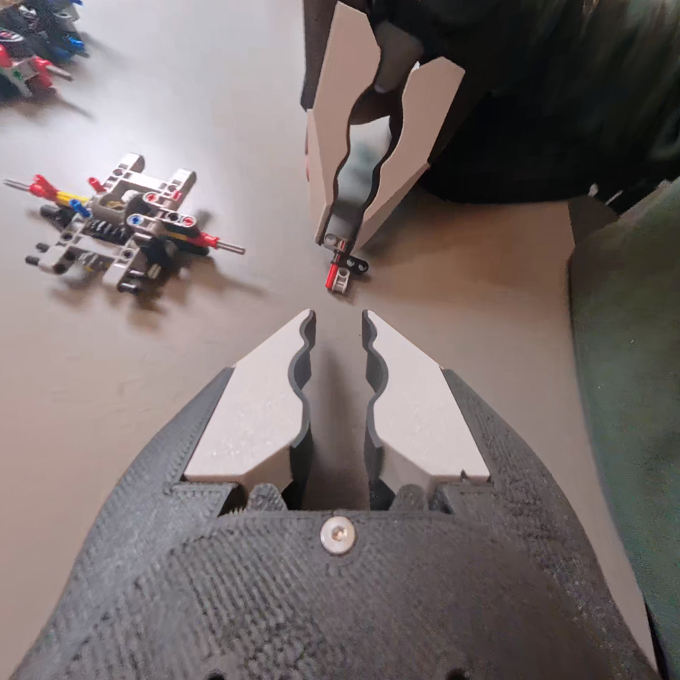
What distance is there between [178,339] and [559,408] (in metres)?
0.224

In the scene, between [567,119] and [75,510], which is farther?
[567,119]

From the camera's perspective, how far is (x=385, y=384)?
3.51 inches

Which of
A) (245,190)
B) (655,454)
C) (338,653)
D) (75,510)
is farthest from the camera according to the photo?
(245,190)

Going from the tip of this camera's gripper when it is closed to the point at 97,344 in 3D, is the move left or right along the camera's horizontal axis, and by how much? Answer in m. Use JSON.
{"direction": "left", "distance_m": 0.123}

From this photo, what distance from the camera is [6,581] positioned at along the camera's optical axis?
0.108m

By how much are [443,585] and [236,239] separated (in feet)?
0.625

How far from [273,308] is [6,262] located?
142 millimetres

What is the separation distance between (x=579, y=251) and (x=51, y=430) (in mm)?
335

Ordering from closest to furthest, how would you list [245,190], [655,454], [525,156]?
[655,454], [245,190], [525,156]

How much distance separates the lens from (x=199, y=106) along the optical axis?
8.72 inches

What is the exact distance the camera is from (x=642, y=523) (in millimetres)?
139

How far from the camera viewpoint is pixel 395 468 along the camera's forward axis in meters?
0.069

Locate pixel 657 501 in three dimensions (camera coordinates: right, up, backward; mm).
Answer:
(151, -77, -135)

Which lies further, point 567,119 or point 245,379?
point 567,119

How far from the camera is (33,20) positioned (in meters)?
0.206

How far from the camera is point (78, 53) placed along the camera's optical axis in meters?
0.221

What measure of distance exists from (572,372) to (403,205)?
163 mm

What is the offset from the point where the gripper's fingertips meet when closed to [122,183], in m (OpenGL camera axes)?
(-0.125, 0.076, -0.012)

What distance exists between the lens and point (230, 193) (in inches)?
7.68

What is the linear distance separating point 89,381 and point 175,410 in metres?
0.044

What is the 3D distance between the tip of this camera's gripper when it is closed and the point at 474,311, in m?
0.097

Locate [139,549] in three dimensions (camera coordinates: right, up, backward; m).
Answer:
(-0.036, -0.038, -0.051)

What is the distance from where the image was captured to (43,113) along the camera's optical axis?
0.194 m

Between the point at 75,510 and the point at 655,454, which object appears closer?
the point at 75,510

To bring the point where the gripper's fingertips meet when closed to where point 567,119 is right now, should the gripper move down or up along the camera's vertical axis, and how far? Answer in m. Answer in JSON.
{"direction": "up", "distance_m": 0.171}

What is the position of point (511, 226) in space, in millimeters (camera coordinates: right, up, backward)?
(137, 90, -228)
